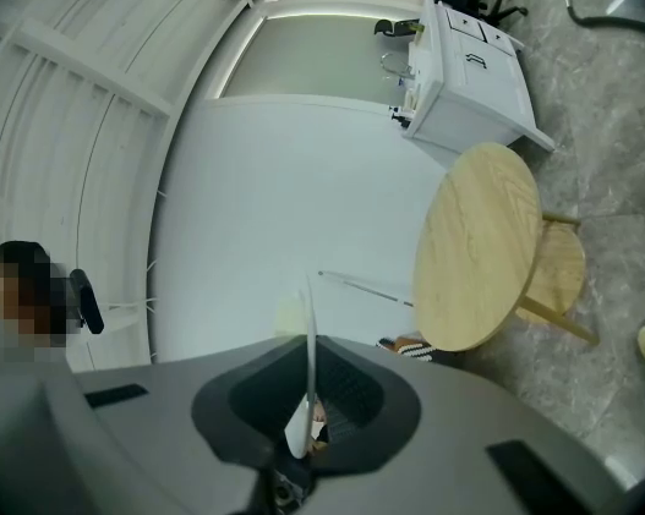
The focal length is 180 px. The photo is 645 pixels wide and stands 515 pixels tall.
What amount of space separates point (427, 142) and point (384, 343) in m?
1.29

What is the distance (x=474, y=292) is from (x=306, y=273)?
0.91 m

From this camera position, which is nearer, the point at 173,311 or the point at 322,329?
the point at 322,329

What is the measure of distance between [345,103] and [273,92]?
64.8 cm

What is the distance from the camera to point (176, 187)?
1251 mm

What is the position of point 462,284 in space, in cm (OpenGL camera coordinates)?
(33.2, -6.7, -38.2)

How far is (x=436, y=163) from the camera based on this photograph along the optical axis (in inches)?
37.65

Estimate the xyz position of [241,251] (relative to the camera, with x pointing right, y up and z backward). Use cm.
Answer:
(-55.0, 3.9, -119.7)

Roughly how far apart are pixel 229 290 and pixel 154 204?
113.1 centimetres

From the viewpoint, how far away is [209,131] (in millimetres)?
1164

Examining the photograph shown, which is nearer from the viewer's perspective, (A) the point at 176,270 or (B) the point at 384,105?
(B) the point at 384,105

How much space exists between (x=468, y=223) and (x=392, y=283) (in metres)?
0.71

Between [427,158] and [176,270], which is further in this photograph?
[176,270]

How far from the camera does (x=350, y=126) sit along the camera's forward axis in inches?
39.87

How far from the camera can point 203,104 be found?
1156 mm

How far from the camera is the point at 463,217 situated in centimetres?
42.3

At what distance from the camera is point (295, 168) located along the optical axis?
1.09 metres

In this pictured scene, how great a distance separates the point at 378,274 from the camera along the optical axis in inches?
42.25

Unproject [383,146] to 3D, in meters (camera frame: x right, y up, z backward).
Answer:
(0.378, 0.678, -0.996)

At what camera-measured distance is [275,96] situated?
41.75 inches

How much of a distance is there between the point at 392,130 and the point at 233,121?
1.16 m
